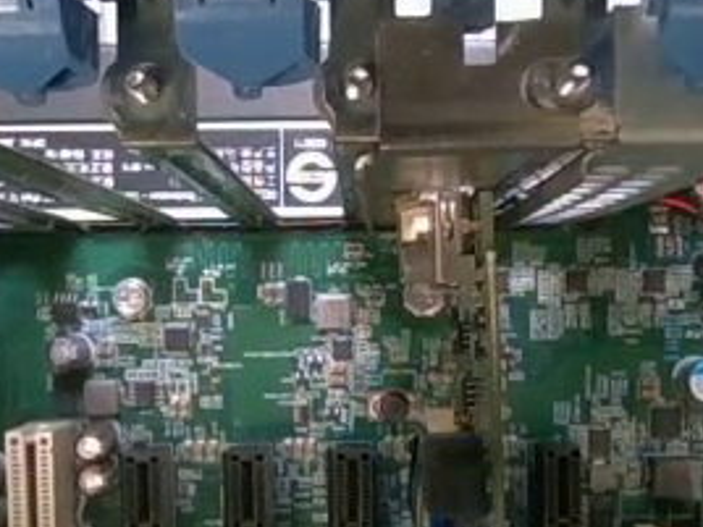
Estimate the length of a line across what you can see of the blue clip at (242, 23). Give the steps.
Actual span ≈ 1.2 cm
Edge pixels: (173, 29), (312, 18)
Span in the image = √((312 − 173)² + (29 − 18)²) = 139 px
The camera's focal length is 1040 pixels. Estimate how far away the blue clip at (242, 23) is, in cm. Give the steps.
Distance = focal length × actual span ÷ span in the image = 1040 × 1.2 ÷ 139 = 9.0 cm
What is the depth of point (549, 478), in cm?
20.2
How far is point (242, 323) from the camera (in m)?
0.208
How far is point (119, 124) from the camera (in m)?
0.099
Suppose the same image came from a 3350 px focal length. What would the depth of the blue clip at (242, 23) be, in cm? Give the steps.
Distance = focal length × actual span ÷ span in the image = 3350 × 1.2 ÷ 139 = 28.9 cm
